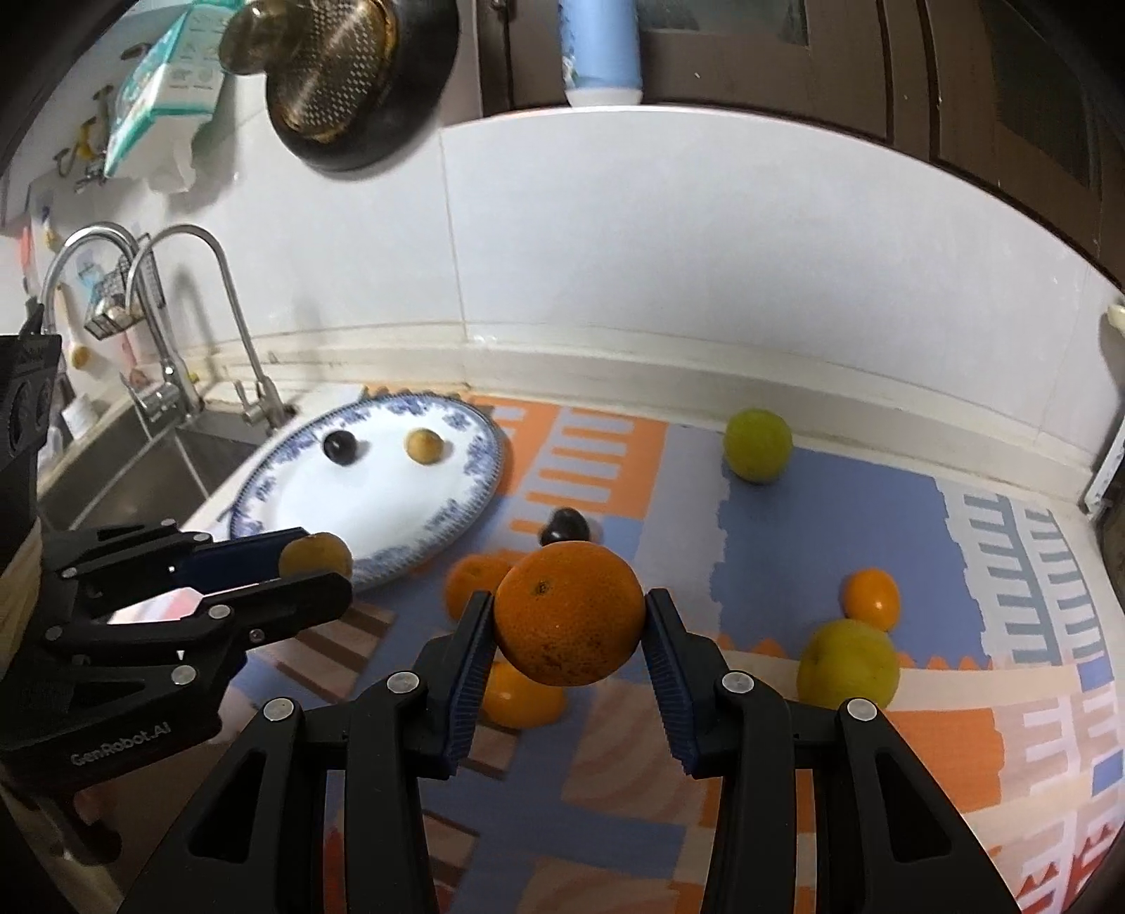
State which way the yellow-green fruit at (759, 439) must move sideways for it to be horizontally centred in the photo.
left
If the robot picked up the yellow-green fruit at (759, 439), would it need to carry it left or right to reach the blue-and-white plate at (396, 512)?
left
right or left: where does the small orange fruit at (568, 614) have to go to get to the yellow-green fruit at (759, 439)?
right
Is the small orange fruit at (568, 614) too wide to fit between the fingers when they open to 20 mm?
yep
